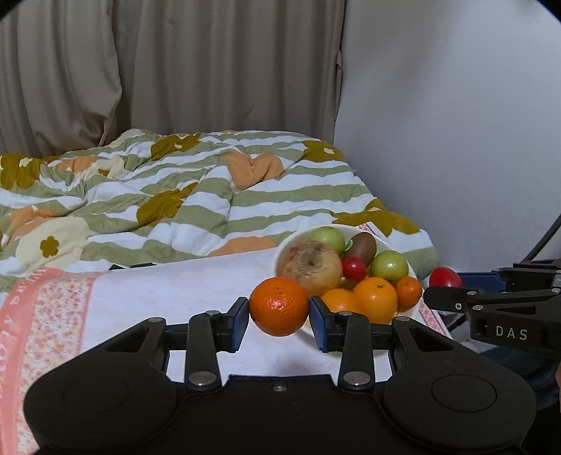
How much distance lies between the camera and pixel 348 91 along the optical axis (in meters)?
1.097

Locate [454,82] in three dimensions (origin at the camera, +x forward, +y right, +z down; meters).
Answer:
(0.555, 0.533, -0.496)

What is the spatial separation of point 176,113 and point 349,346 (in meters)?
1.434

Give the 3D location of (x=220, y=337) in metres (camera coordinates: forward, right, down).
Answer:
(0.103, -0.025, 0.039)

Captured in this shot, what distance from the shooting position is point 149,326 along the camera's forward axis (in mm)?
91

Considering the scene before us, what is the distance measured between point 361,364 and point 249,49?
1.384 m

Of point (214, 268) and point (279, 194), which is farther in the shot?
point (279, 194)

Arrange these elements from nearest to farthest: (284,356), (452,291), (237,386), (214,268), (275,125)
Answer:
(237,386) < (452,291) < (284,356) < (214,268) < (275,125)

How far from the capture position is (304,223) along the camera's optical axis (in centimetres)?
66.2

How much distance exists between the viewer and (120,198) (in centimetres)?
71.6

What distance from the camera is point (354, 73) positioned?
3.330 feet

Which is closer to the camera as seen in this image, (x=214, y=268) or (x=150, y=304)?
(x=150, y=304)

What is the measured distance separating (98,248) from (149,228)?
0.159 m

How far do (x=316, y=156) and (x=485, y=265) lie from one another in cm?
75.8

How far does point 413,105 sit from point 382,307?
2.704ft

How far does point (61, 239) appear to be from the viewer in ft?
1.842

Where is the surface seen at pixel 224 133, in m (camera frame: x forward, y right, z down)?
(1.171, -0.272, -0.539)

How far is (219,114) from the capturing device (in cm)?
123.7

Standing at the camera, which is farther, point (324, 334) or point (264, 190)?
point (264, 190)

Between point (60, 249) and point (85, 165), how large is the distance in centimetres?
44.1

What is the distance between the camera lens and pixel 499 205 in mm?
528

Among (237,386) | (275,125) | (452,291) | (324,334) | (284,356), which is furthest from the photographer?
(275,125)

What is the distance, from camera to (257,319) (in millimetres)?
146
